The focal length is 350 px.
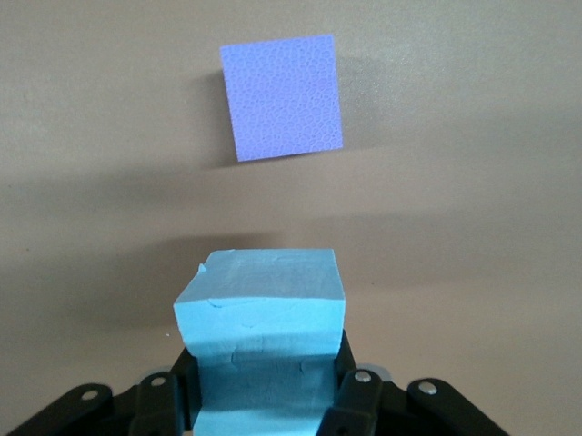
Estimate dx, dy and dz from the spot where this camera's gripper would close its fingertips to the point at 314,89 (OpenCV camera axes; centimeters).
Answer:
(2.1, -12.5, 1.2)

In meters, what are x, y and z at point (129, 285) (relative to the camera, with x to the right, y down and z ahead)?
(-0.122, 0.049, 0.261)

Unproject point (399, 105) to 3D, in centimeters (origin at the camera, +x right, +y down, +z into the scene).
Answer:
(7.3, -7.8, 24.1)

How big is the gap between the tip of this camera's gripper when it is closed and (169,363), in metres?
0.157

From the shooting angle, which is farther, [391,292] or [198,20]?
[391,292]

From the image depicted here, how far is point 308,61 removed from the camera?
172mm

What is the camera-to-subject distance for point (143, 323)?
0.885 ft

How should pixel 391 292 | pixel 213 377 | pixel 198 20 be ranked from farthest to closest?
pixel 391 292, pixel 198 20, pixel 213 377

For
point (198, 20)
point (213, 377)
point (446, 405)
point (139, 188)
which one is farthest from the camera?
point (139, 188)

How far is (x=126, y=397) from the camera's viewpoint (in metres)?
0.114

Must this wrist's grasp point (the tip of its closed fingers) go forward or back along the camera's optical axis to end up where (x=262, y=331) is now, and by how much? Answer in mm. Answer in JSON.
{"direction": "back", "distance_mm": 40}

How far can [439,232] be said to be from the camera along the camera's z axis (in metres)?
0.269

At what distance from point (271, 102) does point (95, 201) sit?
0.493 ft

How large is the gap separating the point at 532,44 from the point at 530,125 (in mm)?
55

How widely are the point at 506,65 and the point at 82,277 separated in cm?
33.7

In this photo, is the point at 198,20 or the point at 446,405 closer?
the point at 446,405

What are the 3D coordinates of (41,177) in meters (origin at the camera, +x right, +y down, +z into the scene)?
(-0.170, -0.028, 0.235)

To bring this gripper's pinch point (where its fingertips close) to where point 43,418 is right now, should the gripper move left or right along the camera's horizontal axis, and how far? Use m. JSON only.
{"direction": "left", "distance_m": 0.058}

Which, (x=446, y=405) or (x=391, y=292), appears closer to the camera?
(x=446, y=405)

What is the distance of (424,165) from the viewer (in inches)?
10.00

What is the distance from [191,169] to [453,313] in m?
0.236

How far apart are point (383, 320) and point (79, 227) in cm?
24.0

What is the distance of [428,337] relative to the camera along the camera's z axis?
0.962 ft

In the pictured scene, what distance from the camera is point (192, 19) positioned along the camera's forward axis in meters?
0.217

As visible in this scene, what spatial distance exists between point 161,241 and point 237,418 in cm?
15.3

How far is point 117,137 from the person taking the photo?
0.232m

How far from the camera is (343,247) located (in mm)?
266
